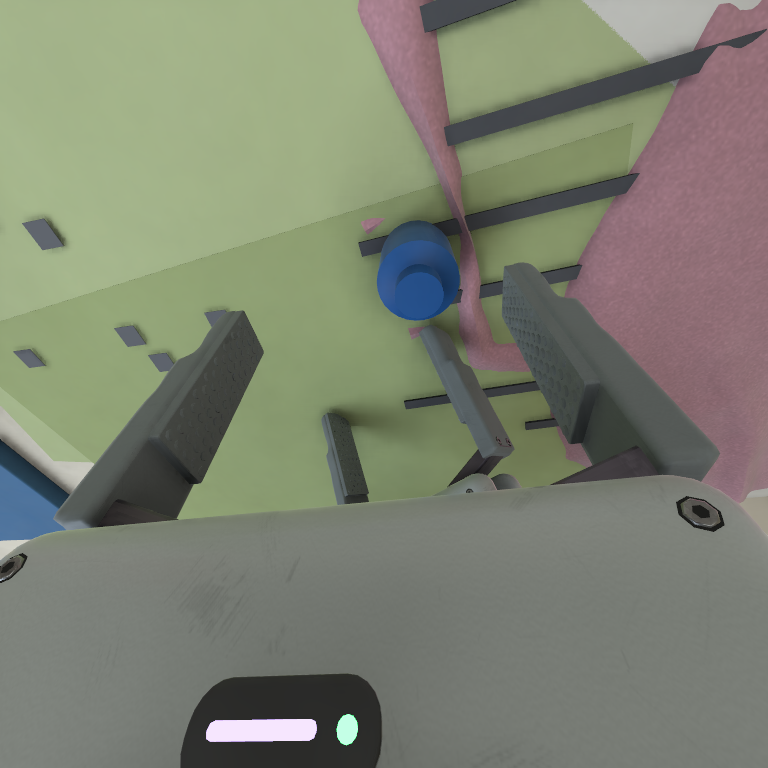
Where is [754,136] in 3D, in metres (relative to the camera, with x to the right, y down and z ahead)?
(0.163, -0.109, 0.151)

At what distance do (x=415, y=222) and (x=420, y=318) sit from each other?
5.4 cm

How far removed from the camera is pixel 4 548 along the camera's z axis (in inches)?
20.17

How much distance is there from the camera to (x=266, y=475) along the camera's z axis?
0.350m

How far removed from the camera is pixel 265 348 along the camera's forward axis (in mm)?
253

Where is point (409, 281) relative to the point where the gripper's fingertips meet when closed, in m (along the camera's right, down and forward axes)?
(0.016, -0.017, 0.014)

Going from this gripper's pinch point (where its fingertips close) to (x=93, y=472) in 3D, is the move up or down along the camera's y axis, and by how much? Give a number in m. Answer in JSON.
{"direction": "down", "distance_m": 0.051}

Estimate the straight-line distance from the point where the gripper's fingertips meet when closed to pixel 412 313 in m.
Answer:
0.031

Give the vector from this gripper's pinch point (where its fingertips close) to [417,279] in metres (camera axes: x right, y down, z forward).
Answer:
(0.020, -0.018, 0.014)

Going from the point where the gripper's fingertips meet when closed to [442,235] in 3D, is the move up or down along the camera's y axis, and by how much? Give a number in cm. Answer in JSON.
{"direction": "up", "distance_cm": 5.0}

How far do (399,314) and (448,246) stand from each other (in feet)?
0.138

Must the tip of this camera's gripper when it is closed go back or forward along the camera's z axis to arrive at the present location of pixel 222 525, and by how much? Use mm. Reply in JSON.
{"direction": "back", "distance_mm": 92}

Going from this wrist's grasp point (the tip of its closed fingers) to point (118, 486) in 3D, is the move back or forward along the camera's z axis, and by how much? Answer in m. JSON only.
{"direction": "back", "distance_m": 0.063}

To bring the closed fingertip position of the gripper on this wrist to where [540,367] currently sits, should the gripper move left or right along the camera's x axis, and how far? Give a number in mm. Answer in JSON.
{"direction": "right", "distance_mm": 51}

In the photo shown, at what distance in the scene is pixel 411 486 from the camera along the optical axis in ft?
1.136

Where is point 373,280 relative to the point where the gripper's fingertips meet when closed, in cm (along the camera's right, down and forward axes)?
(-0.2, -3.5, 7.2)

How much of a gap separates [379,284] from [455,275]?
0.125 feet

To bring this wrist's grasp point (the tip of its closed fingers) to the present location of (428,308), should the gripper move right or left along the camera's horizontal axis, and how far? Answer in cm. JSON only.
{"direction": "right", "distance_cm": 2.6}

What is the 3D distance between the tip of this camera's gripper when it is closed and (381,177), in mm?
88

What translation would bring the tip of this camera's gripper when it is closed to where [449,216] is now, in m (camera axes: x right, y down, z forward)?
(0.041, -0.063, 0.047)
